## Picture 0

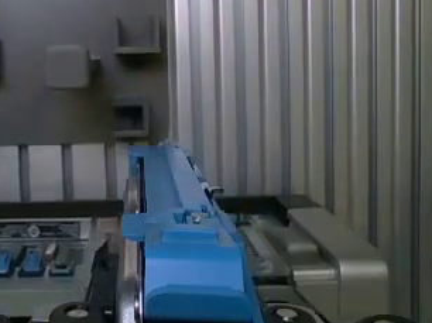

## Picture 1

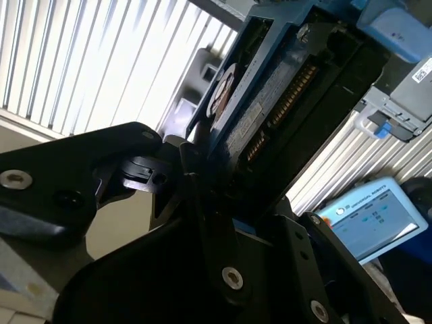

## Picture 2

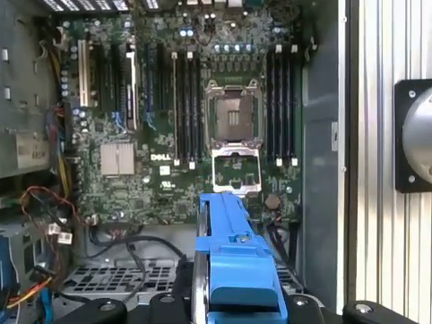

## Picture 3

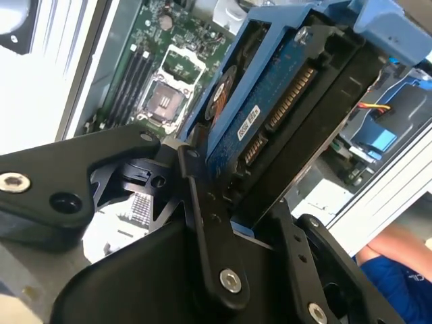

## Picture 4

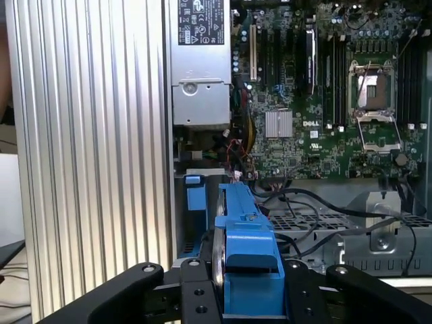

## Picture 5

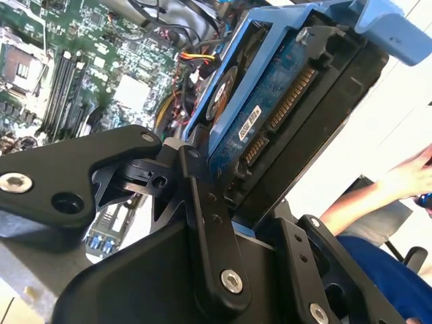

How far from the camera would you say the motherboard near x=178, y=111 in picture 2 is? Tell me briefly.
I'd say 18.9 in.
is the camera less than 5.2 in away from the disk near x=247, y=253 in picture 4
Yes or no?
Yes.
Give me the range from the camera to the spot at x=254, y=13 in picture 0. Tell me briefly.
Around 19.7 in.
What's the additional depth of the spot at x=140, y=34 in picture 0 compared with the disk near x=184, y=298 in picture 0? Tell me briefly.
The spot at x=140, y=34 in picture 0 is farther by 14.5 in.
